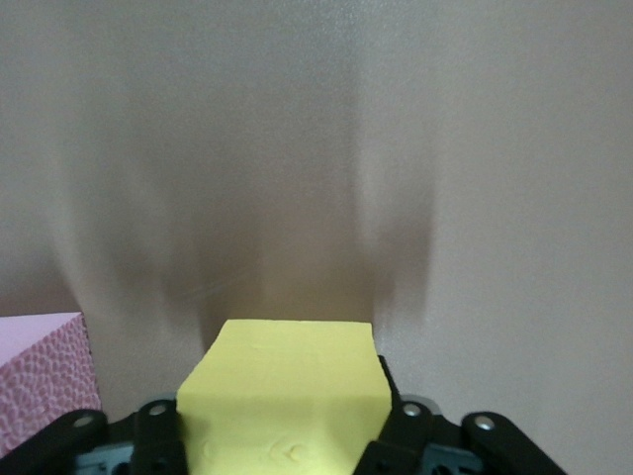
What's the 3D distance point column 93, row 252 to the yellow block at column 282, row 391 in mm? Reply in plain English.
Answer:
As the crow flies, point column 93, row 252 to the yellow block at column 282, row 391 is 99 millimeters.
What's the 3D distance point column 334, row 88 to point column 282, row 327 in mm? Reply in plain English.
Answer:
As the crow flies, point column 334, row 88 to point column 282, row 327 is 96 millimeters.
What's the 3D distance point column 512, row 261 to point column 340, row 242 in mm? Reply in plain English.
Answer:
As the crow flies, point column 512, row 261 to point column 340, row 242 is 71 millimeters.
What's the 3D distance point column 333, row 377 to point column 610, row 183 in mm? Reply in plain English.
Answer:
As the crow flies, point column 333, row 377 to point column 610, row 183 is 132 millimeters.
More than 80 millimeters between the camera and point column 512, row 261? True or false?
Answer:
True.
